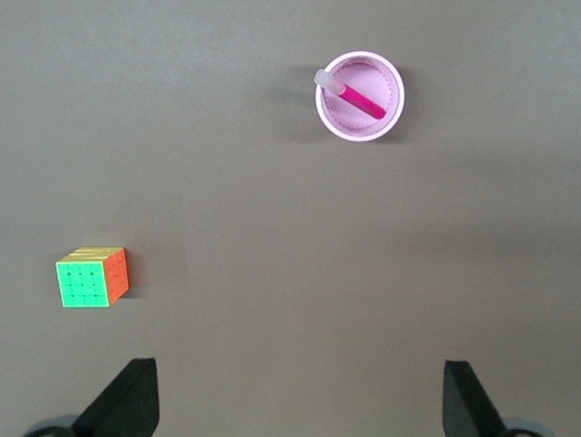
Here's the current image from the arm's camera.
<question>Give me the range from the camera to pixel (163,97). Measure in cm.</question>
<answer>60.5 cm</answer>
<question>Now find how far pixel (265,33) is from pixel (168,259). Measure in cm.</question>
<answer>31.3 cm</answer>
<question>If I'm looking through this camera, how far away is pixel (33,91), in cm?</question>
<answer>62.1 cm</answer>
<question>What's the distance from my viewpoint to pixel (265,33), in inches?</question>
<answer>22.5 in</answer>
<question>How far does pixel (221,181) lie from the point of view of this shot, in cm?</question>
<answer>62.3 cm</answer>
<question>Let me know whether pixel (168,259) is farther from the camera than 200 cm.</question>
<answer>no</answer>
